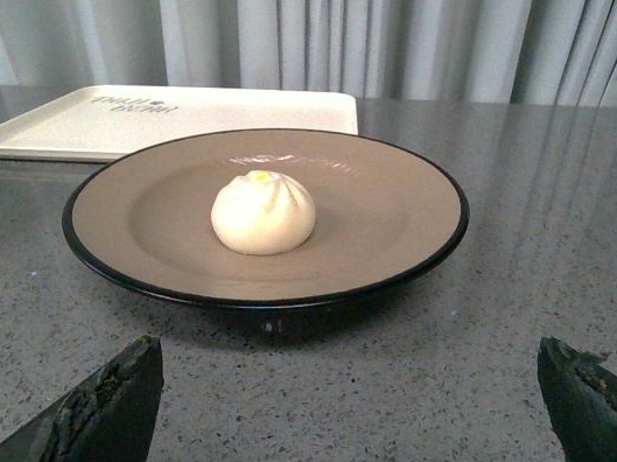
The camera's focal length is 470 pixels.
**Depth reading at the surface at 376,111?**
~624 millimeters.

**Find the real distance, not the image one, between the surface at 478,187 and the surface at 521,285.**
~149 millimeters.

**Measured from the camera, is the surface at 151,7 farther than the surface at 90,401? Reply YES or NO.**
YES.

